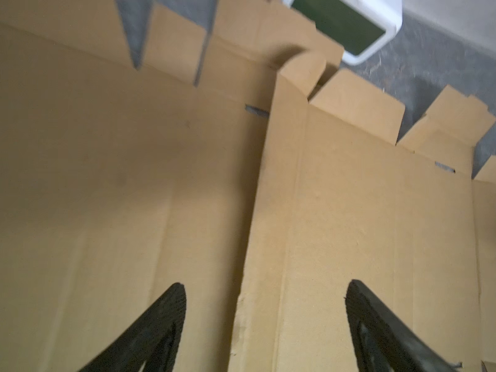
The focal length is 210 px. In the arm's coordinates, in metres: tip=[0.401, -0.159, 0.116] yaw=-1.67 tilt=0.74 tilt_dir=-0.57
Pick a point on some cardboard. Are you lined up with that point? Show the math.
Cardboard: at (362, 212)
Spot straight below the gripper: (219, 256)
Offset right in the picture ≈ 0.179 m
Offset up in the picture ≈ 0.038 m
Picture right, in the arm's axes = (cos(yaw), sin(yaw)) = (cos(-1.67), sin(-1.67)) = (-0.099, -0.995)
Picture up, in the arm's axes = (-sin(yaw), cos(yaw)) = (0.995, -0.099)
Move = offset right × picture right + offset up × picture up = 0.179 × (-0.099, -0.995) + 0.038 × (0.995, -0.099) = (0.020, -0.182) m
Goal = tip + move = (0.401, -0.159) + (0.020, -0.182) = (0.421, -0.341) m
Distance to move = √(0.020² + (-0.182)²) = 0.183 m
Lined up (within 0.02 m)? 0.183 ≥ 0.02, so no
